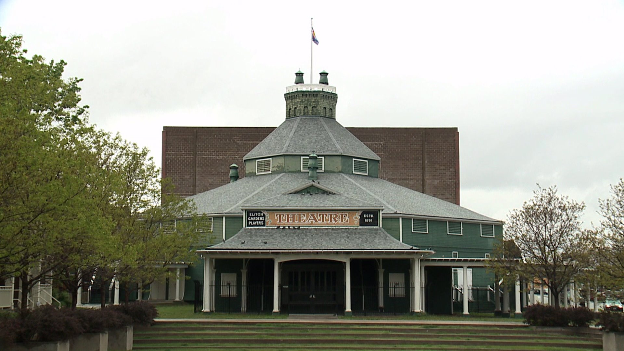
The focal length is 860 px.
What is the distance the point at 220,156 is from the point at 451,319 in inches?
1569

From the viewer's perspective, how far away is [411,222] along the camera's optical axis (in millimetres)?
49562

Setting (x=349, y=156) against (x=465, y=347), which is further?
(x=349, y=156)

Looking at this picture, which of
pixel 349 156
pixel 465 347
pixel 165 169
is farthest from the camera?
pixel 165 169

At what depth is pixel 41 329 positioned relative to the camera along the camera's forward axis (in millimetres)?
23078

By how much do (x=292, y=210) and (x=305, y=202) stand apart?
43.1 inches

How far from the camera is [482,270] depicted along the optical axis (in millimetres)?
54531

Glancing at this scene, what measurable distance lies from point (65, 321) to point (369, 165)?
37103 millimetres

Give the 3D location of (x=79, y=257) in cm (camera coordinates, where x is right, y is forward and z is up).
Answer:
(-694, 2548, -244)

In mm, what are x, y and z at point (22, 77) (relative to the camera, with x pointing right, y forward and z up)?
(-9096, 26844, 3076)

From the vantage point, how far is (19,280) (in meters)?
36.5

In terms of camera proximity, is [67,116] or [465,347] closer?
[465,347]

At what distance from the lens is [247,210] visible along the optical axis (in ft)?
150

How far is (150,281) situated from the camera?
124 feet

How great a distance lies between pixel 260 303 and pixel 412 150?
114 ft

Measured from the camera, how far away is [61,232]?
2294 centimetres

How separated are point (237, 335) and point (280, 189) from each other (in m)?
21.0

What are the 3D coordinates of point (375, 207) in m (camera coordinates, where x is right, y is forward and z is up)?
(3.38, 45.50, -1.72)

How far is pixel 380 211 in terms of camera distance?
46.0m

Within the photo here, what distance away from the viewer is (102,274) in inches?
1298

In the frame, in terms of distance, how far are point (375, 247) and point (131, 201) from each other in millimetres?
13158

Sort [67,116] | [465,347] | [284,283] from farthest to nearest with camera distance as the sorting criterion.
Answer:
[284,283] > [67,116] > [465,347]

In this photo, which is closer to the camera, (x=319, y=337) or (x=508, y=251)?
(x=319, y=337)
